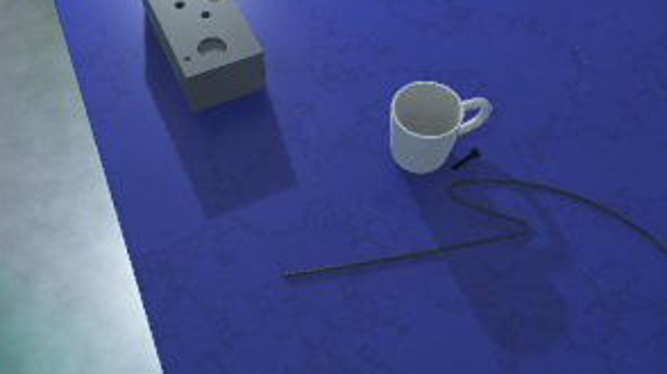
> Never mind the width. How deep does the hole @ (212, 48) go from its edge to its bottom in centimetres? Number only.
0.6
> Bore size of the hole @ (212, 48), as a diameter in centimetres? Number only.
3.1
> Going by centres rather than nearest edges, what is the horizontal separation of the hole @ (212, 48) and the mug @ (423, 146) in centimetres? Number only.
24.4
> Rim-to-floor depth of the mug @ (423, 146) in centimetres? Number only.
6.9
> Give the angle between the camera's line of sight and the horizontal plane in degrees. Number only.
57
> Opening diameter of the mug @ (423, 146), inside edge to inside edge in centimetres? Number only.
6.8
